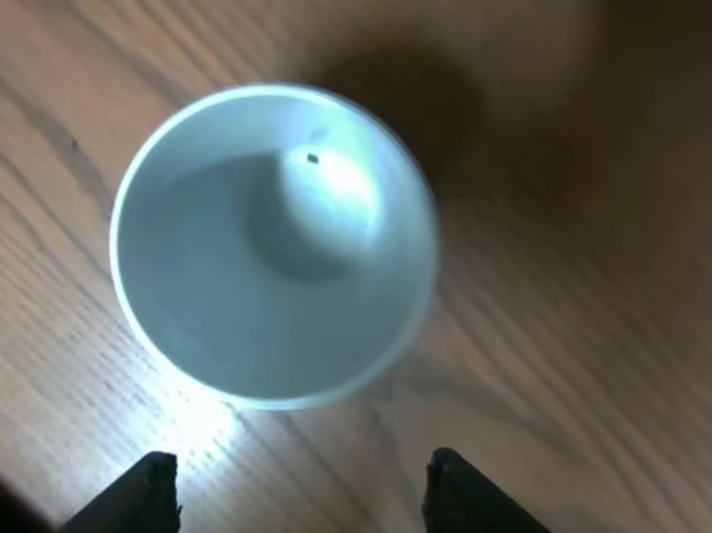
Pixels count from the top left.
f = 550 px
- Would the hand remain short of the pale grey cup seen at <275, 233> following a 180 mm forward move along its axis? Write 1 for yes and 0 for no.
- 0
